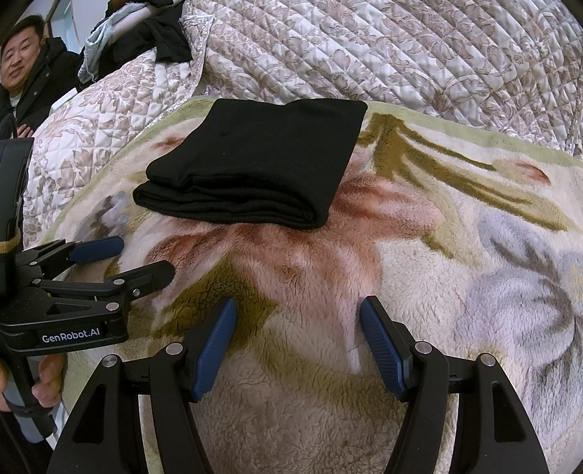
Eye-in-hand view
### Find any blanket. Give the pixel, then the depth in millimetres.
(492,271), 106 mm

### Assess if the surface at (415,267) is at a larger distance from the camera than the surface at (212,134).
no

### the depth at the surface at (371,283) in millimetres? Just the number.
120

